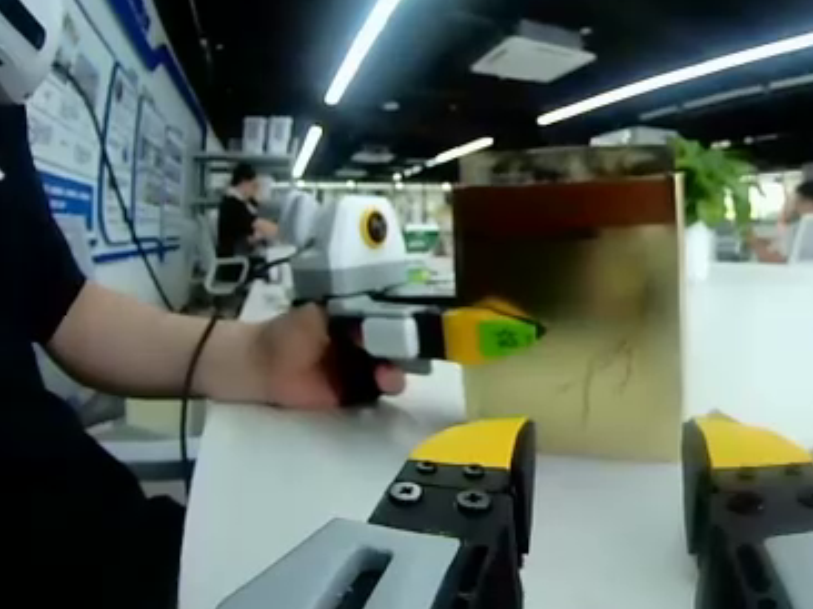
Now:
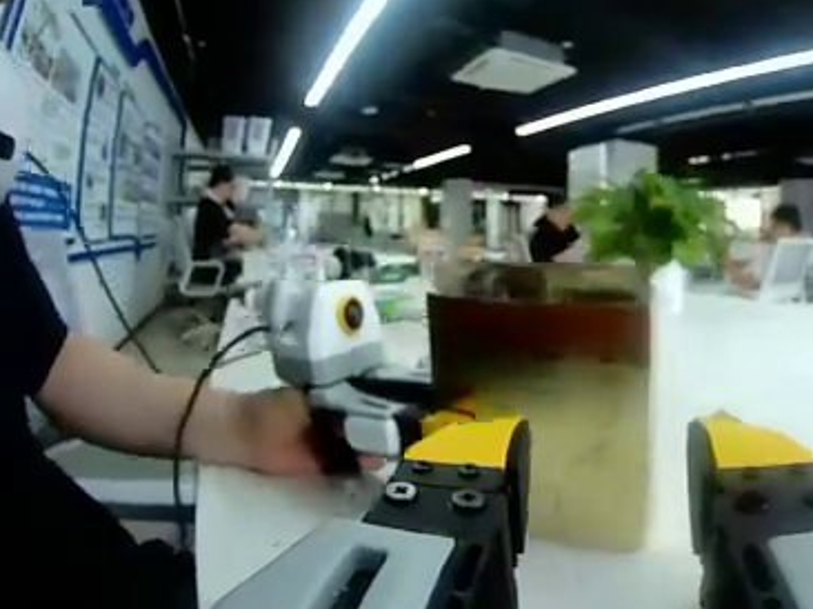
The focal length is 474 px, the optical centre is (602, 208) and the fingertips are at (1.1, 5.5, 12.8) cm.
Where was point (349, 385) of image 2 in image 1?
[370, 298]
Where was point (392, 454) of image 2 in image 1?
[410, 359]
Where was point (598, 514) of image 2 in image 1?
[628, 431]
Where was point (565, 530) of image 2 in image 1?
[592, 444]
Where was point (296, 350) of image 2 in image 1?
[316, 261]
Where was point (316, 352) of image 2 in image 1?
[337, 262]
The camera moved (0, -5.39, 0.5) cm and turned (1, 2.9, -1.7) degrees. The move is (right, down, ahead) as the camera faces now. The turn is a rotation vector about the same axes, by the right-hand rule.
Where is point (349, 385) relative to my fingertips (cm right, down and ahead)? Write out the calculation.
Same point in image 1: (370, 298)
Lens distortion: too large to triangulate
Depth ≈ 25.1 cm
Right of the camera ≈ -15.8 cm
Down from the camera ≈ 11.1 cm
From the fingertips = (right, down, depth) − fingertips = (-15.8, 11.1, 25.1) − (1.1, 5.5, 12.8) = (-16.9, 5.6, 12.3) cm
Between the fingers? no
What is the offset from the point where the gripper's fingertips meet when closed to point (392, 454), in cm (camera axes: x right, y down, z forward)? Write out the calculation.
Same point in image 1: (410, 359)
Lens distortion: too large to triangulate
Depth ≈ 21.5 cm
Right of the camera ≈ -11.5 cm
Down from the camera ≈ 13.5 cm
From the fingertips = (right, down, depth) − fingertips = (-11.5, 13.5, 21.5) − (1.1, 5.5, 12.8) = (-12.6, 8.0, 8.7) cm
Between the fingers? no
